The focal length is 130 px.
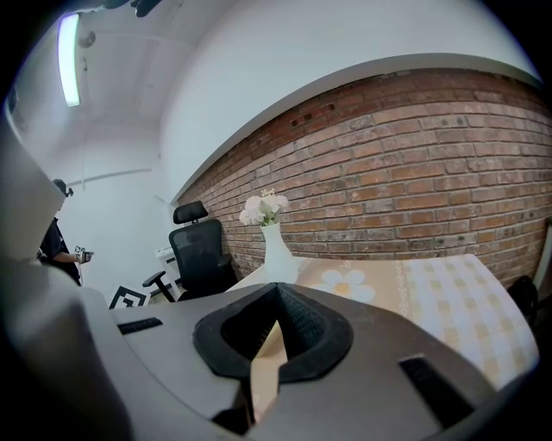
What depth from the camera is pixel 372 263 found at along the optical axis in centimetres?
37.6

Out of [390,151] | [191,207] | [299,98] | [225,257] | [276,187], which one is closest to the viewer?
[390,151]

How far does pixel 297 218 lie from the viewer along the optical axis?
2.309ft

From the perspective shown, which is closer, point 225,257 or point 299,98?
point 299,98

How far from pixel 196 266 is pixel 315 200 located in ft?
3.766

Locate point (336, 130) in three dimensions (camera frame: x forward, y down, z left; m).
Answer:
(0.477, -0.386, -0.260)

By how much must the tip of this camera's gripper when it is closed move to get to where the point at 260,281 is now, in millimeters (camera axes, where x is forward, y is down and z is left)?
(344, 177, 53)

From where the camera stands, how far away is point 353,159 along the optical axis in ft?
1.559

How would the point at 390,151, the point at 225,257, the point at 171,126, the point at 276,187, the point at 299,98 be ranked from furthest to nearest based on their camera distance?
1. the point at 171,126
2. the point at 225,257
3. the point at 276,187
4. the point at 299,98
5. the point at 390,151

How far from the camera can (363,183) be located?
0.475 meters

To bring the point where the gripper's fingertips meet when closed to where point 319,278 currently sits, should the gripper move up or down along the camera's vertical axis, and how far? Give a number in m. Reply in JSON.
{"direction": "down", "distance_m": 0.141}

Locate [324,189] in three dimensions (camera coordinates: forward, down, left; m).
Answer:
(0.581, -0.135, -0.222)

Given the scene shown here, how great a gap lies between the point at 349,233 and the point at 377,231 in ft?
0.404

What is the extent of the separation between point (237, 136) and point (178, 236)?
40.60 inches

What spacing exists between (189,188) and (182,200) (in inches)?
18.79

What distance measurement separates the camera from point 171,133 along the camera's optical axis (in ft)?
4.230

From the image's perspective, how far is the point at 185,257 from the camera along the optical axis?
3.408 feet

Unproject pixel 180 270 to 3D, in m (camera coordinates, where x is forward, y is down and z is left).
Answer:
(0.992, 0.479, 0.885)

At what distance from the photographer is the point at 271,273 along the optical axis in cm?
38.9

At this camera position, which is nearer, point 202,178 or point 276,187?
point 276,187

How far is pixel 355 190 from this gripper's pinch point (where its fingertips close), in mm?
549

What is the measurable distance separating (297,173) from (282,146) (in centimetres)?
17.2

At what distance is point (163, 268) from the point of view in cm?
122.6

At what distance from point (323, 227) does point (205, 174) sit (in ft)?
3.933

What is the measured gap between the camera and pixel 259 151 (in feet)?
2.431

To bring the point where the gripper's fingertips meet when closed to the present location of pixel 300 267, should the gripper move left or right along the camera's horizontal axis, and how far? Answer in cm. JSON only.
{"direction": "right", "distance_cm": 9.8}
